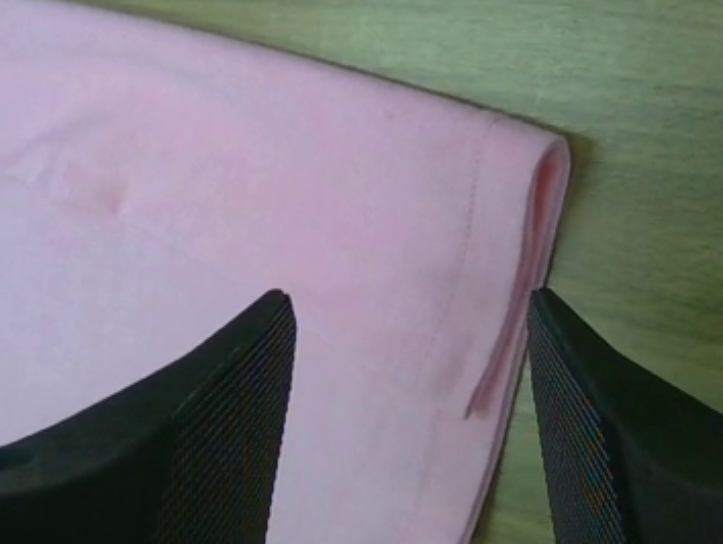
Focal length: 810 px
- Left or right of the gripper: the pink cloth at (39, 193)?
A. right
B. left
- B
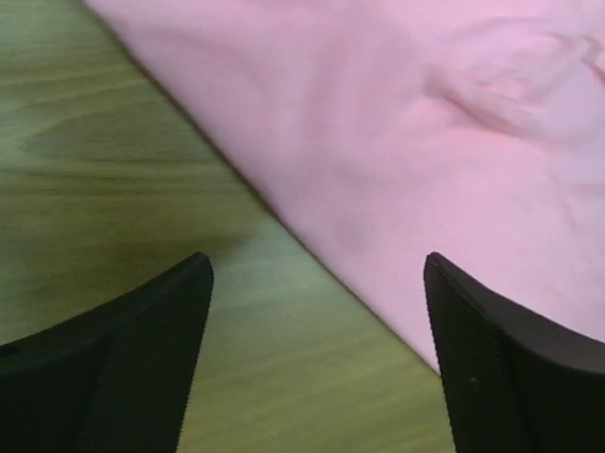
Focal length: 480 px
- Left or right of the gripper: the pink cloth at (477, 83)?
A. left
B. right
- B
